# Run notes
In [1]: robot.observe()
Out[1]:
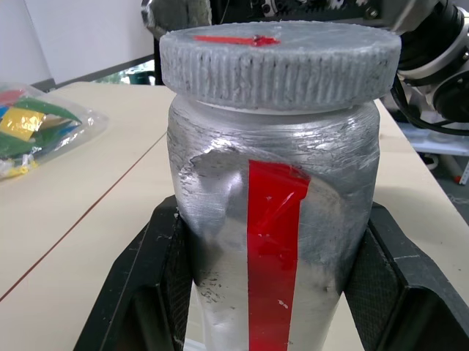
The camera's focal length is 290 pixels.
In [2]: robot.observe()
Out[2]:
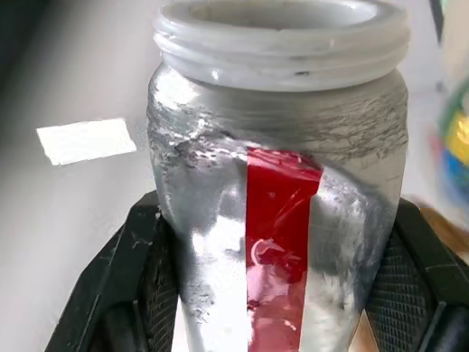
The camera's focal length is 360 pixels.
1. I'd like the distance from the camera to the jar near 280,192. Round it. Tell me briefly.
I'd estimate 6 centimeters.
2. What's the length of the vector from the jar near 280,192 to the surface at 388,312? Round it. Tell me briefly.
My estimate is 4 centimeters.
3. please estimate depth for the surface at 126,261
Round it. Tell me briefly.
About 6 centimeters.
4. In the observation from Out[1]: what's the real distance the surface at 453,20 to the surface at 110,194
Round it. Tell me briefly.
Straight line: 36 centimeters.
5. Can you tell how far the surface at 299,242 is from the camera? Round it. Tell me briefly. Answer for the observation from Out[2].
I'd estimate 6 centimeters.
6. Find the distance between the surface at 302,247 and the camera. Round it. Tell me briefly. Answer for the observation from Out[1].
6 centimeters or so.
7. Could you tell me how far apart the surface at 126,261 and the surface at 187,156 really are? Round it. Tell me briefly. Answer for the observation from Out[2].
Somewhere around 2 centimeters.
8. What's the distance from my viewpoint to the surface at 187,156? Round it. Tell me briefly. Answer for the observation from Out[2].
Close to 6 centimeters.
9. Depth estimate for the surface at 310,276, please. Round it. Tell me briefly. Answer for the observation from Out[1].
Somewhere near 7 centimeters.
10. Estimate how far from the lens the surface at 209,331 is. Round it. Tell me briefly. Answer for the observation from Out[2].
Approximately 8 centimeters.
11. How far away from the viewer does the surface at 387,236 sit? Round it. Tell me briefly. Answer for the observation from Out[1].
Roughly 7 centimeters from the viewpoint.
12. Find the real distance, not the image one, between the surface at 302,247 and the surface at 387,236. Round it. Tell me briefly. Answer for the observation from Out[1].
About 2 centimeters apart.
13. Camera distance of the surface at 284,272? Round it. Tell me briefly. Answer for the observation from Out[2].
It's about 7 centimeters away.
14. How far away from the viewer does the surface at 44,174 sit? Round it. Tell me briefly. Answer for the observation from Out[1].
I'd estimate 36 centimeters.
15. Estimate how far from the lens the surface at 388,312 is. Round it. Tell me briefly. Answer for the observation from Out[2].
Maybe 7 centimeters.
